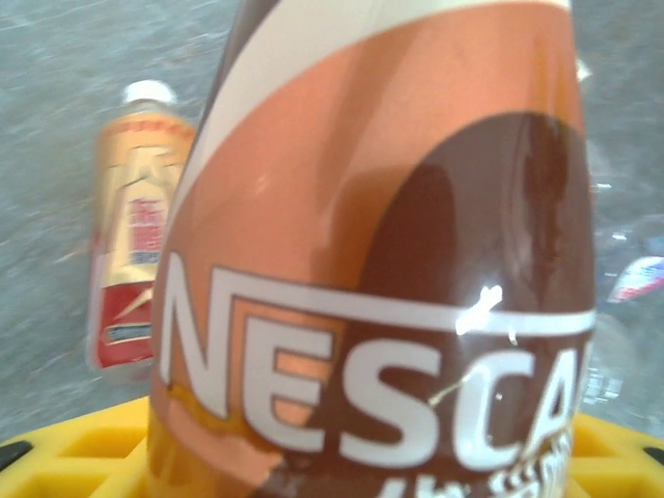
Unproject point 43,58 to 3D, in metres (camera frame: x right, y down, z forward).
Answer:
(-0.217, -0.146, 0.309)

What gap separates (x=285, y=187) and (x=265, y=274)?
11 millimetres

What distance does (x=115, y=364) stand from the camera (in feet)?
0.586

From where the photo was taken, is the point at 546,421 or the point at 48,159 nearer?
the point at 546,421

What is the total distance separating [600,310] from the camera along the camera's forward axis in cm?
30.6

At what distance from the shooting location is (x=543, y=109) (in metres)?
0.053

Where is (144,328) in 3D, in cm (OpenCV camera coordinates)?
(-8.3, 3.6, 18.6)

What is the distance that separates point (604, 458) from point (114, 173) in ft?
0.743

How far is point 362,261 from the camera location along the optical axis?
0.162 feet

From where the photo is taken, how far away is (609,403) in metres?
0.276

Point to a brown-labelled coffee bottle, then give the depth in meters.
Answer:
(394, 239), 0.049 meters

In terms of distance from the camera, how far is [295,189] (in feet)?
0.171

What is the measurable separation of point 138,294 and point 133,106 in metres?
0.132

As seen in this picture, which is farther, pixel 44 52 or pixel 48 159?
pixel 44 52

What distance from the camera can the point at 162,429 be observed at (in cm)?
5.8

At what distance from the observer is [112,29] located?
1.094 feet

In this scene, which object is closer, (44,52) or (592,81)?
(44,52)

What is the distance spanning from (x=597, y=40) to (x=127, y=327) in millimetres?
547
